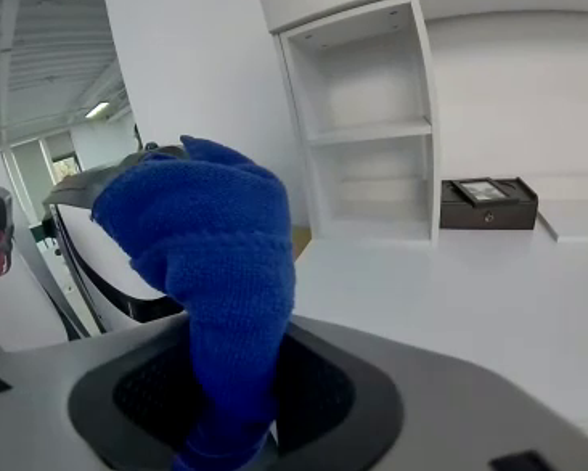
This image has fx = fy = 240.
Relative to the camera, the blue cloth at (211, 253) sits at a depth of 7.5 cm.
Measured from the camera, the farther of the spot at pixel (273, 135) and the spot at pixel (450, 272) is the spot at pixel (273, 135).
Measured from the camera, the spot at pixel (376, 32) is 47.9 cm away.
